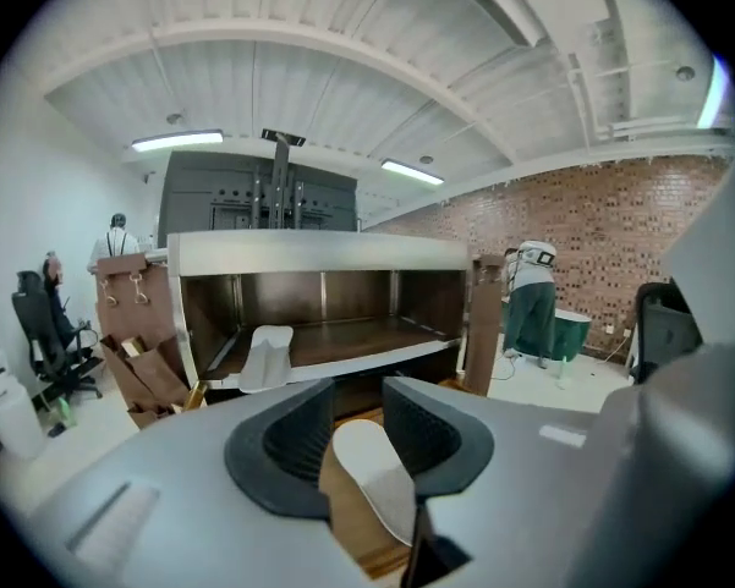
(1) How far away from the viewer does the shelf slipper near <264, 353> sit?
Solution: about 0.390 meters
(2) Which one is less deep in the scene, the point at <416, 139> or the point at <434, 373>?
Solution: the point at <434, 373>
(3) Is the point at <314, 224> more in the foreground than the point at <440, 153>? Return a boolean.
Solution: true
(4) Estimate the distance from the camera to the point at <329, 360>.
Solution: about 0.455 meters
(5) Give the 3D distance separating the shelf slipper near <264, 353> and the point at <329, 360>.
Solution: about 0.161 meters
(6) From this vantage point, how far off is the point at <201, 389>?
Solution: about 0.274 meters
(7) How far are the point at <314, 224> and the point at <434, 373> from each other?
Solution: about 1.009 meters
